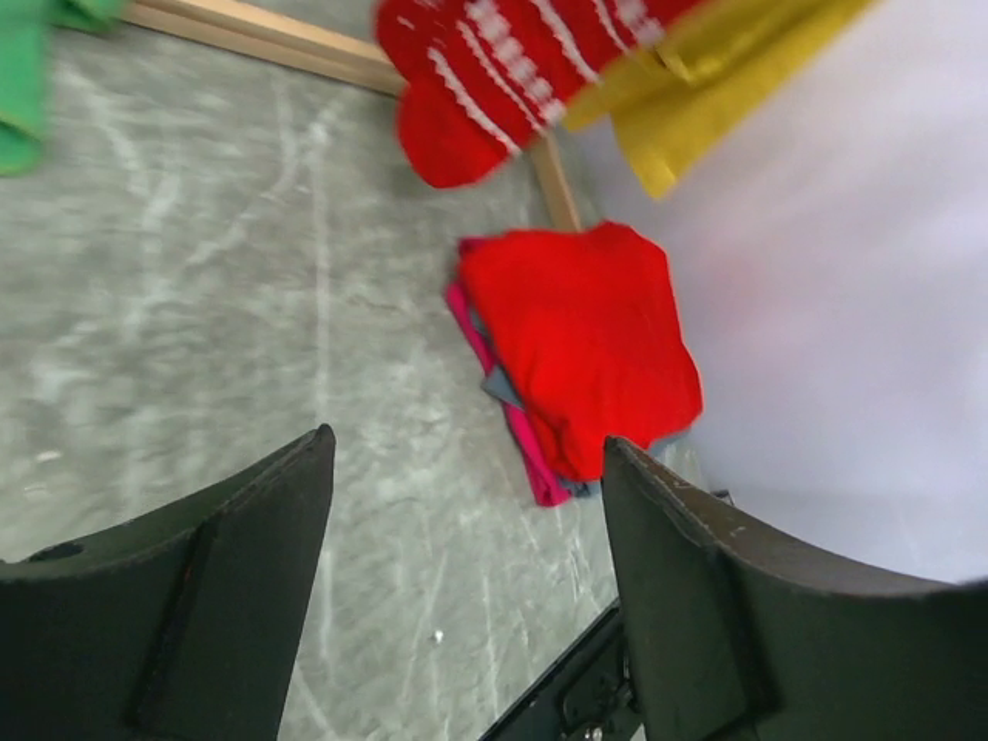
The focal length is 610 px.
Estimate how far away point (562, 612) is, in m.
0.48
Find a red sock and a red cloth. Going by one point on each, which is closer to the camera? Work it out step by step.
Red sock: at (505, 73), depth ≈ 34.3 cm
Red cloth: at (575, 307), depth ≈ 52.2 cm
Comparison: 34.3 < 52.2
Answer: red sock
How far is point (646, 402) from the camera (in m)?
0.56
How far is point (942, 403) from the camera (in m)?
0.58
